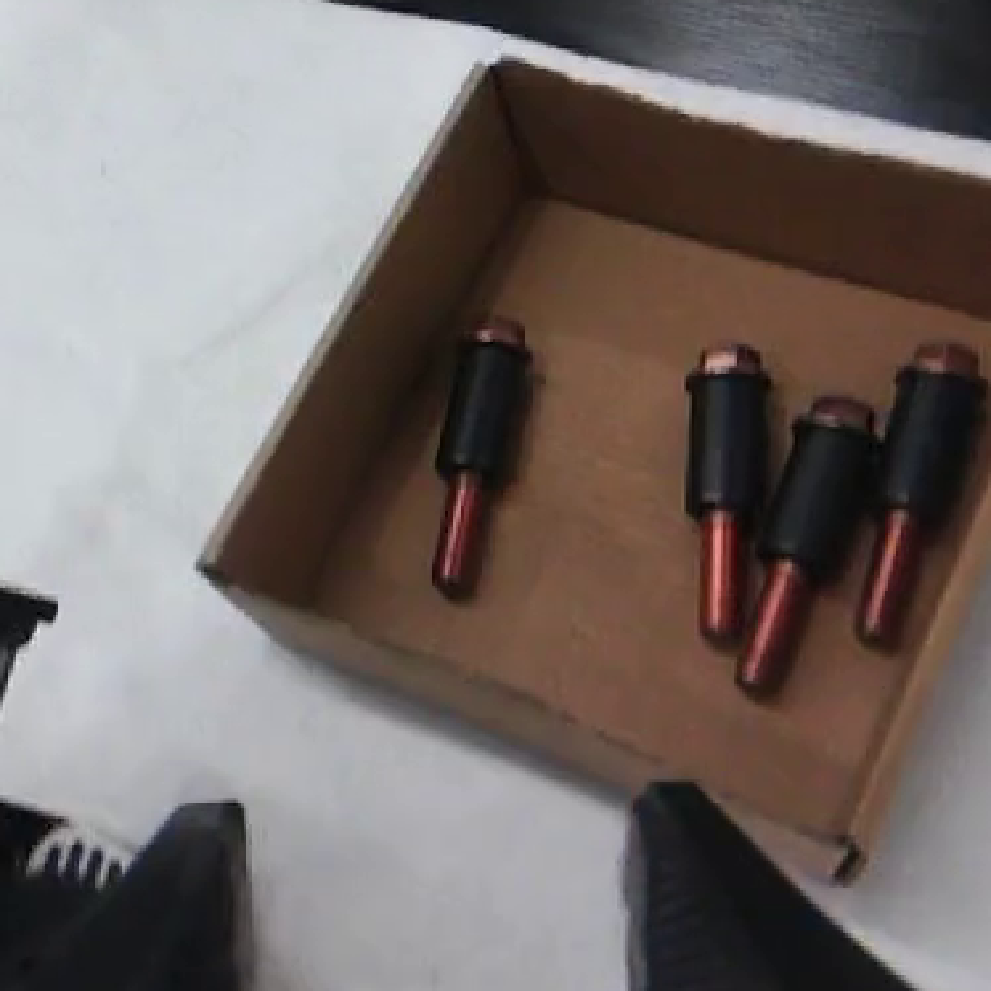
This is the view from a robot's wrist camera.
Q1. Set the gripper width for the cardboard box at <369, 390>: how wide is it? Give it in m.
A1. 0.151 m.

